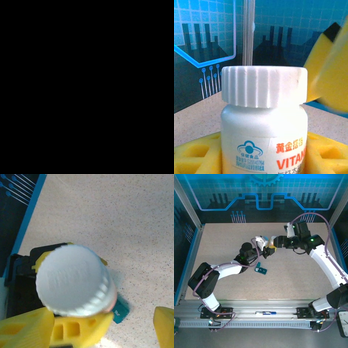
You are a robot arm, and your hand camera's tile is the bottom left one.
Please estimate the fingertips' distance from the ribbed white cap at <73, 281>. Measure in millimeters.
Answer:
32
